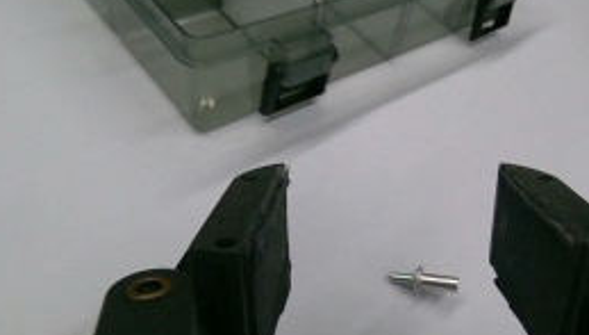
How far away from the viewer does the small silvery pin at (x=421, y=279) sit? Looks like 14.7 centimeters.
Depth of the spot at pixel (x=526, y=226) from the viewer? The camera is 8.4 centimeters from the spot at pixel (x=526, y=226).
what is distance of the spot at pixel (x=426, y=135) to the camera Approximately 19.6 centimeters.
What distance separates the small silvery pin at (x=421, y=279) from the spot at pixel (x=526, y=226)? About 6.8 centimeters apart.
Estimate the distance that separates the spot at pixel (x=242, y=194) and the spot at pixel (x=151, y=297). Around 2.8 centimeters, point to point.
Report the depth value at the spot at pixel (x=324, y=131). Estimated at 19.2 centimeters.
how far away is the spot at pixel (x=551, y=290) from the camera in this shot Its depth is about 7.6 centimeters.
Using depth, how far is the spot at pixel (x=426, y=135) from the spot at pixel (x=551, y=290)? I get 12.6 centimeters.
